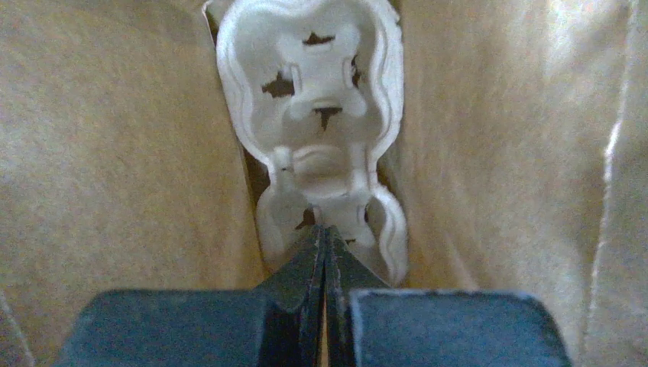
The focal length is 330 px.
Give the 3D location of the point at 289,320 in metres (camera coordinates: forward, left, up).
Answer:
(0.045, 0.005, -0.018)

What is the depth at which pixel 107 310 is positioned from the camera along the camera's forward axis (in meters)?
0.032

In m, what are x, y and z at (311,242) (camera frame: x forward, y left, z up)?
(0.116, 0.005, -0.019)

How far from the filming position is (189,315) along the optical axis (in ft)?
0.105

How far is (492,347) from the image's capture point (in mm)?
30

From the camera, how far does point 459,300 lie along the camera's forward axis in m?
0.033

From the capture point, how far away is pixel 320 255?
10.4cm

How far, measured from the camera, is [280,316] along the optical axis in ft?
0.130

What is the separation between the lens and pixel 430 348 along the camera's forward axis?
0.030 meters

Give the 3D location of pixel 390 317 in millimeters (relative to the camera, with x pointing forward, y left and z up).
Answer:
(32, -6, -13)

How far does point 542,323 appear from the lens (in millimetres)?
31

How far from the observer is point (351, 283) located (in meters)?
0.080
